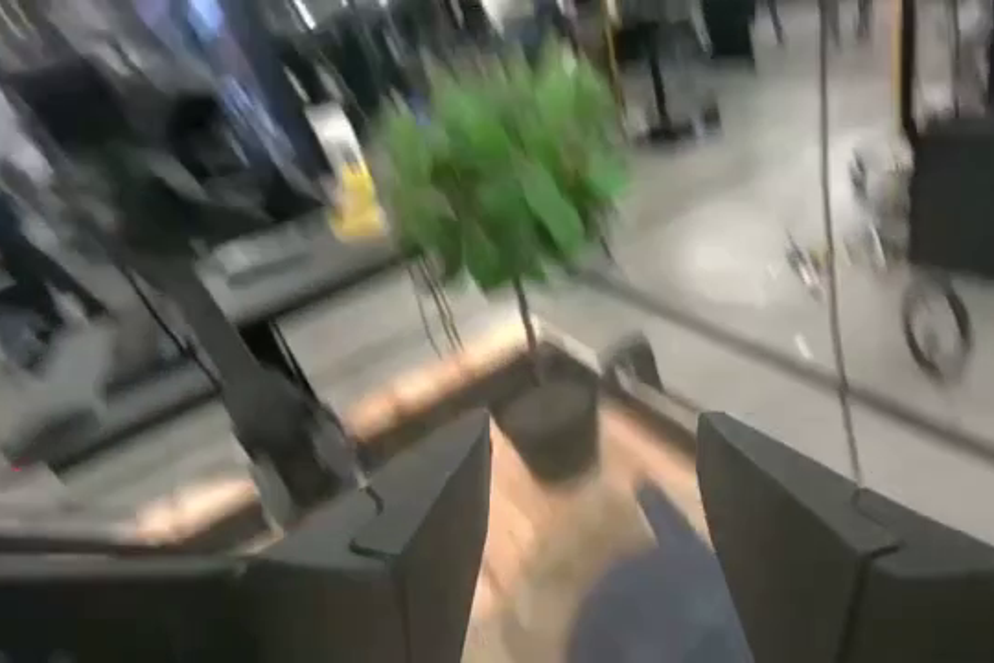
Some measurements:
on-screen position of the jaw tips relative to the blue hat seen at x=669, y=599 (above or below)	above
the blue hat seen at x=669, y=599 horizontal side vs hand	right
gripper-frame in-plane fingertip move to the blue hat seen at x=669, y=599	0.074 m to the right, 0.252 m down
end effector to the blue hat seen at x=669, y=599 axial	0.217 m
